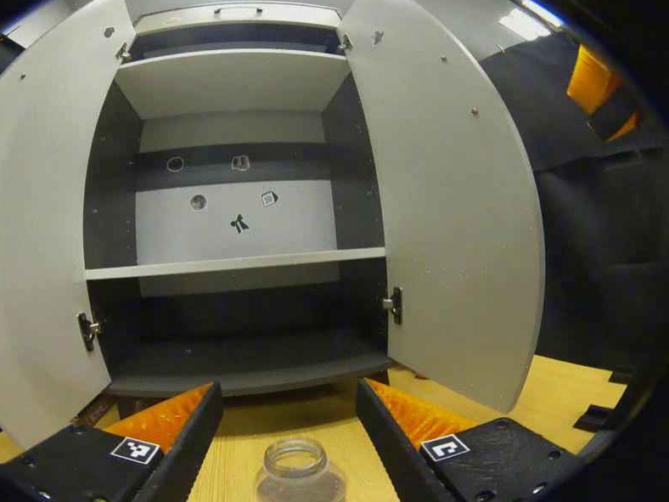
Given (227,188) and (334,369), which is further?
(227,188)

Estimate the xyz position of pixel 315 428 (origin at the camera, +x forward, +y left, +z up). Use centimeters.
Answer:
(35.8, 1.9, -32.4)

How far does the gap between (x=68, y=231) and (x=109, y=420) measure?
42.7cm

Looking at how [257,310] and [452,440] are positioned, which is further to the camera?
[257,310]

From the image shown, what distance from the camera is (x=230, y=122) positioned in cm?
56.1

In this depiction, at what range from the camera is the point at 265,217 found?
1.953 feet

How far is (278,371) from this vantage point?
1.240 ft

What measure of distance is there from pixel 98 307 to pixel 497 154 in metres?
0.526

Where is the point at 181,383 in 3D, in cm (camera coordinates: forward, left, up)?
(31.5, 22.0, -22.2)

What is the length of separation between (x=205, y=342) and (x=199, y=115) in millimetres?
598

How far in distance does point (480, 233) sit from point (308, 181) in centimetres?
47.0

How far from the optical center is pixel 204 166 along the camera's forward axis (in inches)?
21.36

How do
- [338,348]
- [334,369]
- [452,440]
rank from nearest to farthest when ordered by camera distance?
[452,440] → [334,369] → [338,348]

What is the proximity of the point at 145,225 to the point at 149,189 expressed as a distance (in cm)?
9.3

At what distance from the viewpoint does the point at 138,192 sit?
0.486m

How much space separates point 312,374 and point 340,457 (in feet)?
0.511

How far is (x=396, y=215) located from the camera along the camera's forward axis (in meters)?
0.381

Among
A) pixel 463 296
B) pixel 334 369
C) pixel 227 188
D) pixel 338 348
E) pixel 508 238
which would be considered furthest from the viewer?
pixel 227 188

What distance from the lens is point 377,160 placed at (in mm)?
412

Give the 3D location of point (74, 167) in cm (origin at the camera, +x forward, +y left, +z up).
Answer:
(21.2, 31.9, 13.1)

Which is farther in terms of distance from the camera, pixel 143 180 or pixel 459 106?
pixel 143 180

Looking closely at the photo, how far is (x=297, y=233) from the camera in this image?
24.51 inches

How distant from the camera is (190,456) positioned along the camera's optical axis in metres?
0.067
